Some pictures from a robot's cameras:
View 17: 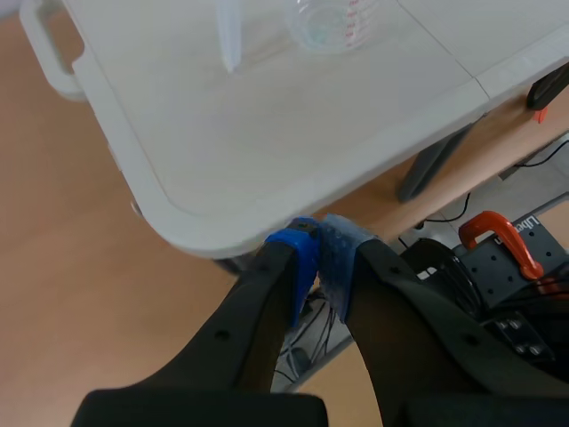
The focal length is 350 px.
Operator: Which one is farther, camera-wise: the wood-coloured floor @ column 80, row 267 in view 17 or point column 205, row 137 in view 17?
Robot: The wood-coloured floor @ column 80, row 267 in view 17.
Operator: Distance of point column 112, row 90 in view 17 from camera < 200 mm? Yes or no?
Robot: No.
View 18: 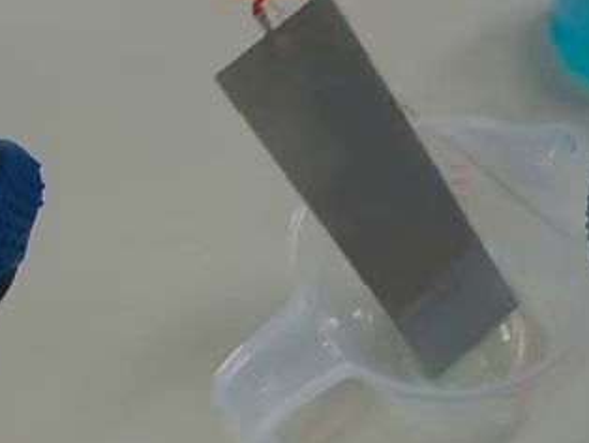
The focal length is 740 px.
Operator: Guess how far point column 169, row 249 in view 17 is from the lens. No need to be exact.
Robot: ~468 mm.
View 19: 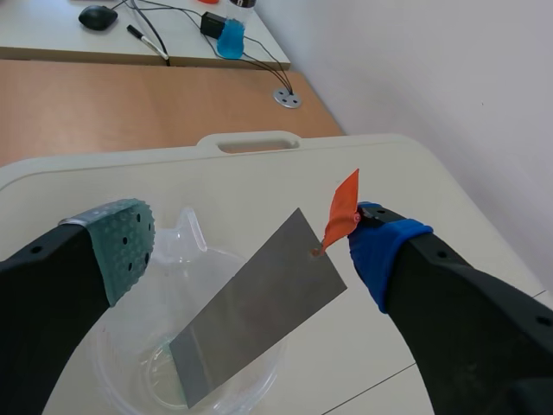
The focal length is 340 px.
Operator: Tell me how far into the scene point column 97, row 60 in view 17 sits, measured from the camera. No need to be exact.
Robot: ~285 mm.
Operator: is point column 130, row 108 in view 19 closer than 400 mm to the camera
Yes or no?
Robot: No.
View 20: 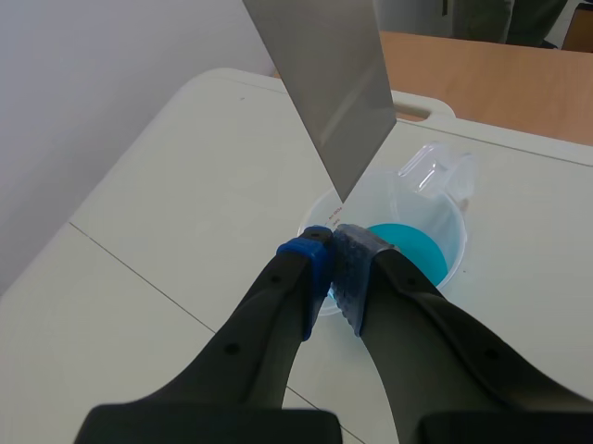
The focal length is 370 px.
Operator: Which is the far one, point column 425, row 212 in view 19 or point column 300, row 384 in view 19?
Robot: Point column 425, row 212 in view 19.
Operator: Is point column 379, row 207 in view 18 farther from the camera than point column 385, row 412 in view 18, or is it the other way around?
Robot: Point column 385, row 412 in view 18.
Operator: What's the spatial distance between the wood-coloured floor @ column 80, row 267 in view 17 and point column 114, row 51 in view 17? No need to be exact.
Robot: ~300 mm.
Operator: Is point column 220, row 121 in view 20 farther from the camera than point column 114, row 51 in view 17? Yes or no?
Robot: Yes.
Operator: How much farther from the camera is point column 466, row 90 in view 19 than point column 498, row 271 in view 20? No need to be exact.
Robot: 303 mm.
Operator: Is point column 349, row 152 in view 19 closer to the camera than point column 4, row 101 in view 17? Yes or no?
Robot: Yes.
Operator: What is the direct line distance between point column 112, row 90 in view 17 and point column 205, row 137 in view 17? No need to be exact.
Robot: ~87 mm.
